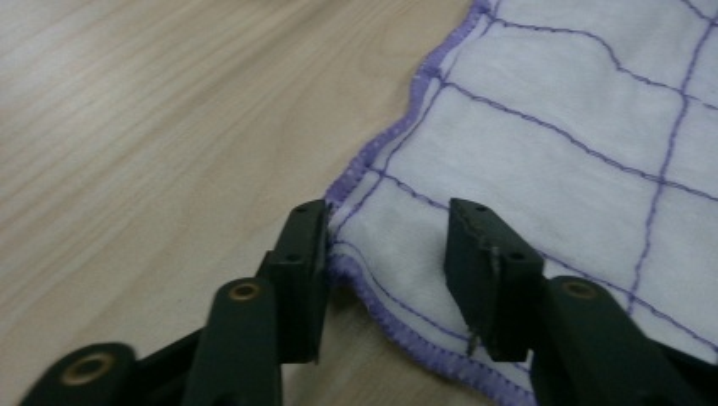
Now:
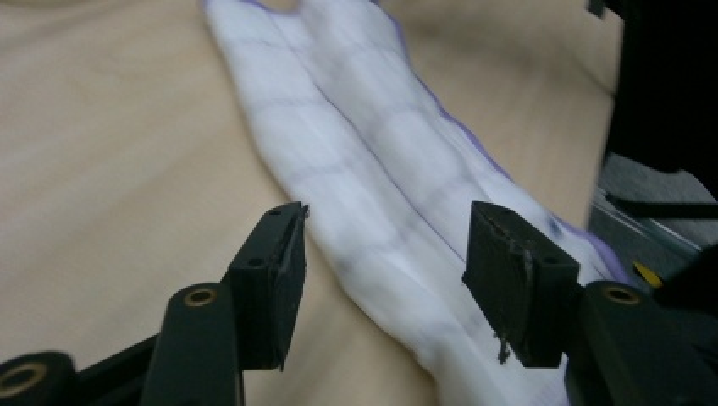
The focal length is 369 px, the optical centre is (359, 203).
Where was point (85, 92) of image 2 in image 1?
[364, 103]
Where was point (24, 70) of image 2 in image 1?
[296, 79]
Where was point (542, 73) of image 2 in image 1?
out of view
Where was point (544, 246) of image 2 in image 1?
on the gripper
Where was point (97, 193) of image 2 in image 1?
[416, 257]
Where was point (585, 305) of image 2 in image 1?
on the gripper
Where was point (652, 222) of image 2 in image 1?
out of view
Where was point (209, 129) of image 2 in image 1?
[524, 147]
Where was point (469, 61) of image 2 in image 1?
out of view
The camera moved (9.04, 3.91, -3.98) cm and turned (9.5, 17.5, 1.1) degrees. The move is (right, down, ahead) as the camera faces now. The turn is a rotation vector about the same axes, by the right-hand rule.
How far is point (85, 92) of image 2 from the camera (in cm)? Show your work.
Same point in image 1: (364, 103)
Lens distortion: small
With the camera's turn undone = (364, 103) rotated by (-9.5, -17.5, -1.1) degrees = (248, 165)
Disparity in x = 248 - 85 = 163 px
Pixels from centre = 248 - 359 = -111 px
Depth = (focal length * move right - pixels from centre * move ahead) / disparity = (369 * 9.04 - (-111) * (-3.98)) / 163 = (3335.76 - 441.78) / 163 = 2893.98 / 163 = 17.8 cm
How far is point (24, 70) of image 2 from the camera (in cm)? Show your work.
Same point in image 1: (296, 79)
Lens distortion: small
With the camera's turn undone = (296, 79) rotated by (-9.5, -17.5, -1.1) degrees = (173, 138)
Disparity in x = 173 - 24 = 149 px
Pixels from centre = 173 - 359 = -186 px
Depth = (focal length * move right - pixels from centre * move ahead) / disparity = (369 * 9.04 - (-186) * (-3.98)) / 149 = (3335.76 - 740.28) / 149 = 2595.48 / 149 = 17.4 cm
